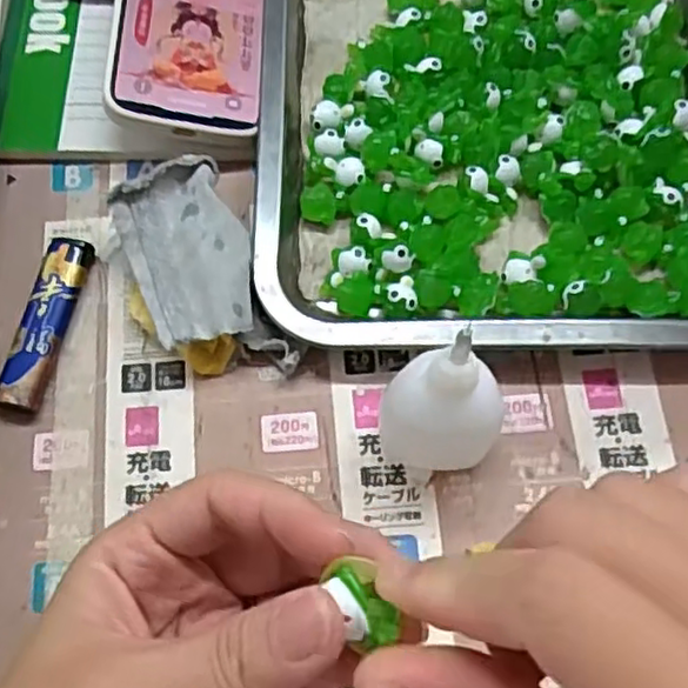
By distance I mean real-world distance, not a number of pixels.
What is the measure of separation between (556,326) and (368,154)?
112 millimetres

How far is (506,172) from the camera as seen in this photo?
0.346 m

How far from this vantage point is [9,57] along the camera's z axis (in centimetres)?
38.8

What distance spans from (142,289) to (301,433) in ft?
0.293

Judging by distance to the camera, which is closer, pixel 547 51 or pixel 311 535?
pixel 311 535

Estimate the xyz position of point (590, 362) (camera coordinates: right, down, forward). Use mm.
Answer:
(103, 8, 327)

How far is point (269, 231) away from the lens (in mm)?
328

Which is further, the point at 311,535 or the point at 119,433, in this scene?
the point at 119,433

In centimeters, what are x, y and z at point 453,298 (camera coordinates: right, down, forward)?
(4.6, -1.9, 32.9)

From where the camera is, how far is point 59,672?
6.59 inches

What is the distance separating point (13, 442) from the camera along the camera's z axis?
12.27 inches

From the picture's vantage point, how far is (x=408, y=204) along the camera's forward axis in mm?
341

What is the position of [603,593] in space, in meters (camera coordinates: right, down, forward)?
(0.043, 0.042, 0.129)

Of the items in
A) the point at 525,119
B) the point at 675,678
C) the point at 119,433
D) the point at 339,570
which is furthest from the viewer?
the point at 525,119

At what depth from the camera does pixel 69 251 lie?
13.20 inches

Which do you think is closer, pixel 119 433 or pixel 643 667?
pixel 643 667

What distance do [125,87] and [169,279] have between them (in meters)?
0.095

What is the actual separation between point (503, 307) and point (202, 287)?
0.126 meters

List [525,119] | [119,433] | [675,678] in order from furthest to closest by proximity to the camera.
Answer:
1. [525,119]
2. [119,433]
3. [675,678]

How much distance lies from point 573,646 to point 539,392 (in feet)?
0.669

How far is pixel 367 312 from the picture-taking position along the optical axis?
333mm

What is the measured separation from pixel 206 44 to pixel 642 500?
0.979 ft

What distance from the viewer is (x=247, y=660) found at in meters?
0.163
